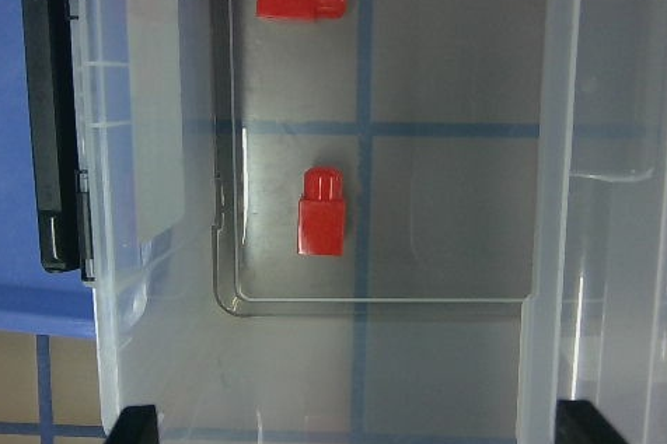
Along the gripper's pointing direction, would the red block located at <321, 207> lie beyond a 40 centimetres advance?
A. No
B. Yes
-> A. No
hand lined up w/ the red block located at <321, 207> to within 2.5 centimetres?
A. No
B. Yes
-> B. Yes
